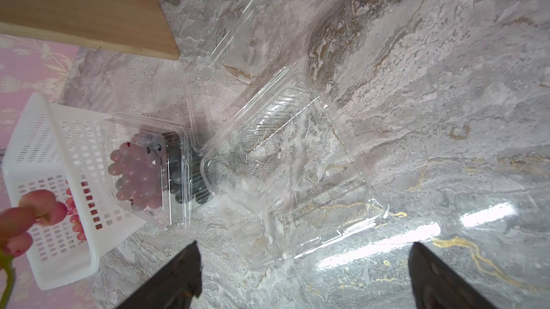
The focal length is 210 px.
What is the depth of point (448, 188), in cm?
18.7
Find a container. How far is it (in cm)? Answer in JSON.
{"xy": [286, 178], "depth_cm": 26.1}
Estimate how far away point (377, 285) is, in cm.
22.7
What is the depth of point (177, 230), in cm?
38.0
